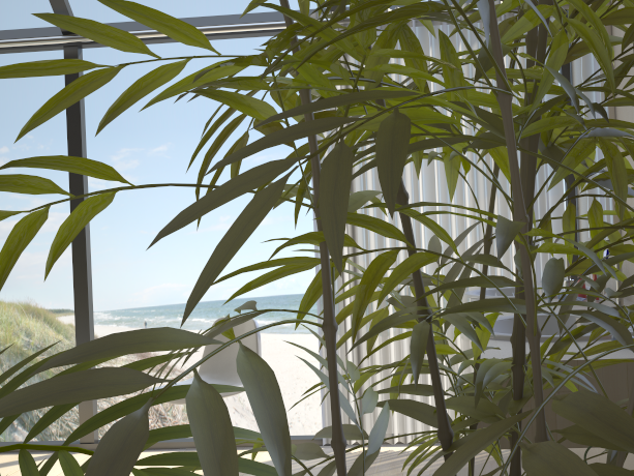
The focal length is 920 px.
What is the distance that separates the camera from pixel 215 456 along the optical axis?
1.62ft

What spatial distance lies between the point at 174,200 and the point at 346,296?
46.1 ft

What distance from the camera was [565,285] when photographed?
11.5 feet

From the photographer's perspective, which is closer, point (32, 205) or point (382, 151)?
point (382, 151)

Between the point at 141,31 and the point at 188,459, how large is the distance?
13.2ft

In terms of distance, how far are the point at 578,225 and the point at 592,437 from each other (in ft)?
12.5

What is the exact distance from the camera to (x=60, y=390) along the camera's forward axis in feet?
1.69

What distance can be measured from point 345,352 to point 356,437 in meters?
3.57

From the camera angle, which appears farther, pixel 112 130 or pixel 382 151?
pixel 112 130

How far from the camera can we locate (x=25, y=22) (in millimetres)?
14209

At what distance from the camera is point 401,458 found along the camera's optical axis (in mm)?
4186

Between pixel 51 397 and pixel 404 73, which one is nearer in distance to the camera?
pixel 51 397

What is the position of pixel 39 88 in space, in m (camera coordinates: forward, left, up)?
(14.29, 4.23, 2.29)

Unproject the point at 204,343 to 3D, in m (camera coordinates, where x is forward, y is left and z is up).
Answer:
(0.56, 0.07, -0.06)

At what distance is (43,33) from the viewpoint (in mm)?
4737

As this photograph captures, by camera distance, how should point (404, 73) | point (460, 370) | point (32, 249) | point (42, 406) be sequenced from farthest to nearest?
1. point (32, 249)
2. point (460, 370)
3. point (404, 73)
4. point (42, 406)

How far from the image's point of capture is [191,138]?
48.8 feet

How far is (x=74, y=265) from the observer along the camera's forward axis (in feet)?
15.5

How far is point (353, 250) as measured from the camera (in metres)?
4.37

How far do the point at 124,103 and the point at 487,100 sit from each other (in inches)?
12.7

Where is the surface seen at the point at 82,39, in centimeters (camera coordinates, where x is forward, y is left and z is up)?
(457, 115, 97)

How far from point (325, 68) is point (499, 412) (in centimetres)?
34

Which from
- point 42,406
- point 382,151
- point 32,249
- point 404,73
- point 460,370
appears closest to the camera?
point 382,151
